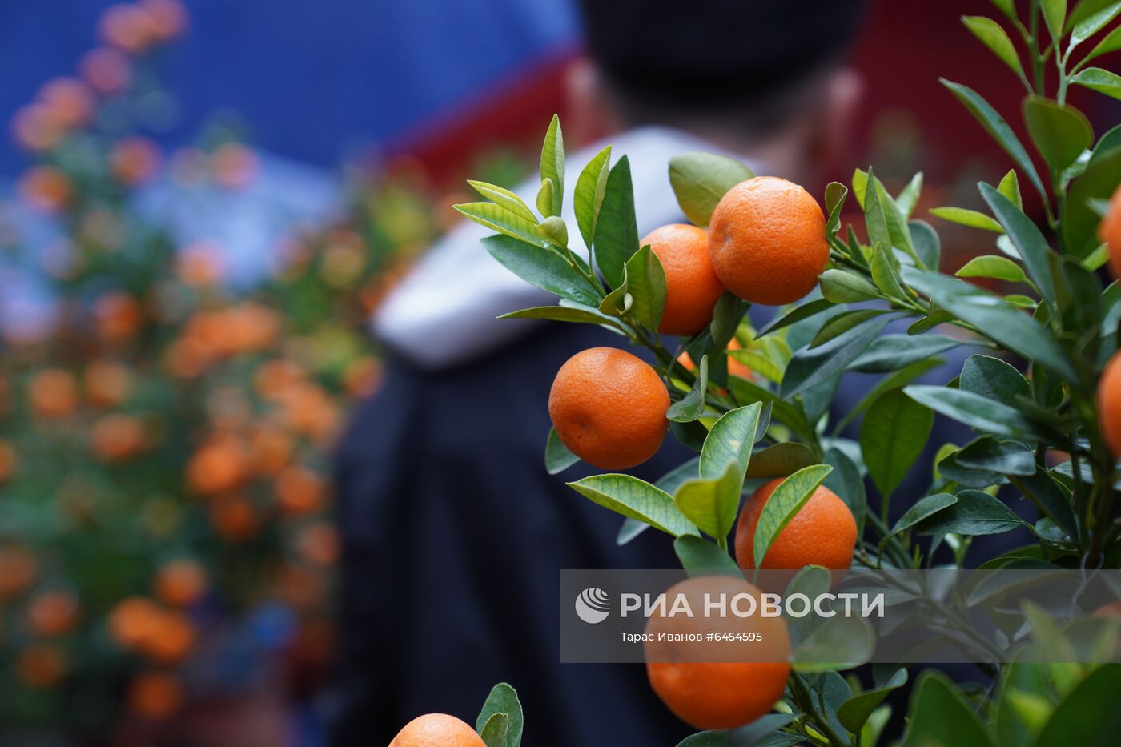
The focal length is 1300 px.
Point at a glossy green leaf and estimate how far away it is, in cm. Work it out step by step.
Position in the image: (977, 411)
Opposite edges: (905, 387), (1045, 435)
Apparent size = sqrt((1045 - 905)^2 + (435 - 387)^2) = 148 px
Physical size: about 4.2 cm
Distance from the camera = focal length * physical size / apparent size = 1300 * 4.2 / 148 = 36.9 cm
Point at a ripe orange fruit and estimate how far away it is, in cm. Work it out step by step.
Position in the image: (717, 663)
Opposite edges: (676, 584), (753, 720)
Apparent size = sqrt((753 - 676)^2 + (720 - 584)^2) = 156 px
Physical size: about 4.4 cm
Distance from the camera = focal length * physical size / apparent size = 1300 * 4.4 / 156 = 36.7 cm
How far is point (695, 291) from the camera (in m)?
0.444
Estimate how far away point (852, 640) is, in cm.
35.4
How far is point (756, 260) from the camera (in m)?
0.414
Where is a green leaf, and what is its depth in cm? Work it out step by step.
Position in the image: (992, 319)
Opposite edges: (905, 267), (1078, 375)
Apparent size = sqrt((1078 - 905)^2 + (375 - 267)^2) = 204 px
Physical size: about 5.5 cm
Distance from the camera = focal length * physical size / apparent size = 1300 * 5.5 / 204 = 35.0 cm
